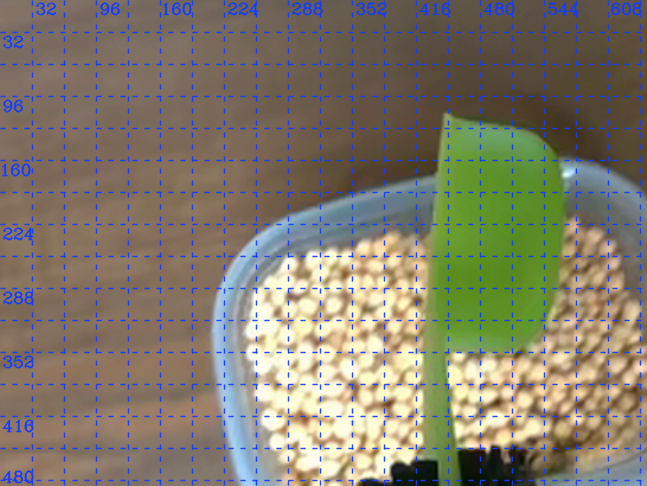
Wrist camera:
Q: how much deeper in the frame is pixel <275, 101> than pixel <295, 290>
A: roughly 3.7 inches
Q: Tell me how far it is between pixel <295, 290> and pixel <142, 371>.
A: roughly 3.9 inches
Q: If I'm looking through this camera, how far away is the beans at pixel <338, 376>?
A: roughly 11.1 inches
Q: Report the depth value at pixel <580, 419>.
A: roughly 11.1 inches
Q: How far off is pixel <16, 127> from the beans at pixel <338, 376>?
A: roughly 8.2 inches
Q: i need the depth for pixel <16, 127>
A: roughly 15.6 inches
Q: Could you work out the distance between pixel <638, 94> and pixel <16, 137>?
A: roughly 11.3 inches
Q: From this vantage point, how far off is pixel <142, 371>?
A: roughly 14.0 inches
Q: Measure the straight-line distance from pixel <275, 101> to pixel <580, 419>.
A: roughly 7.8 inches
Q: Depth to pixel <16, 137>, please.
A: roughly 15.5 inches
